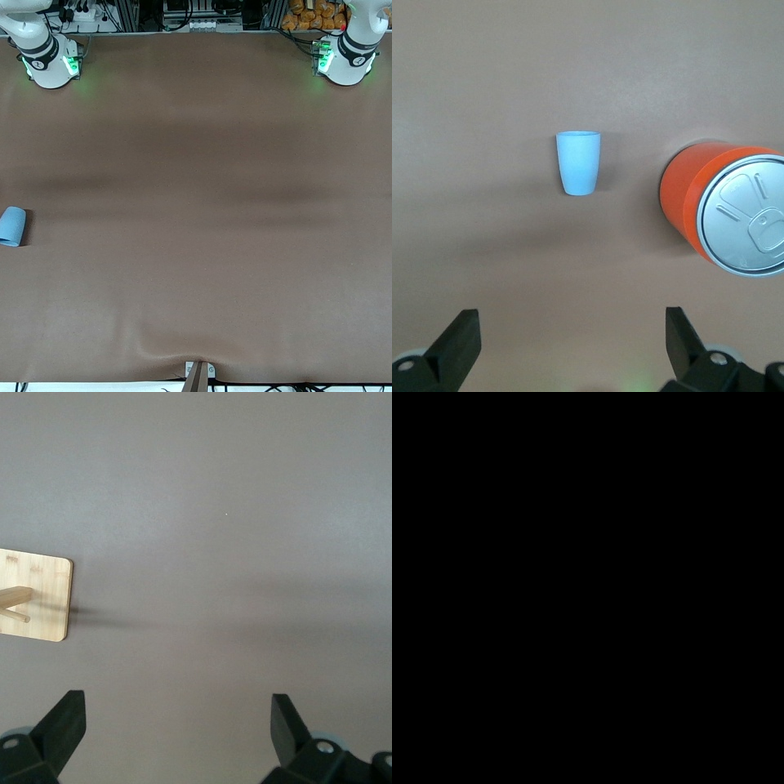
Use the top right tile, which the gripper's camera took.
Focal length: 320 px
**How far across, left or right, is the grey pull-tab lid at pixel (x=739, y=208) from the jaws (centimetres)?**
Close to 19.9 centimetres right.

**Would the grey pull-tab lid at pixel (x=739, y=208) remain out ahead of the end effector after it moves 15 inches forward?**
Nope

